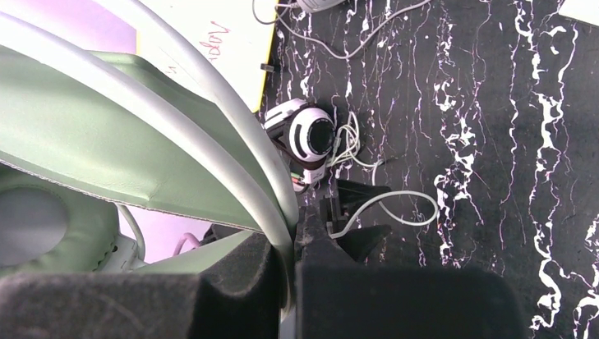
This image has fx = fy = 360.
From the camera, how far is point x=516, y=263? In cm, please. From where the picture was taken, point x=516, y=263 is about 44.6 cm away.
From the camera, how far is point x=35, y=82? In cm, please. From where the picture was taken, point x=35, y=82 is about 10.0 cm away.
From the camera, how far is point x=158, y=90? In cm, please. From where the picture was taken, point x=158, y=90 is about 10.1 cm away.
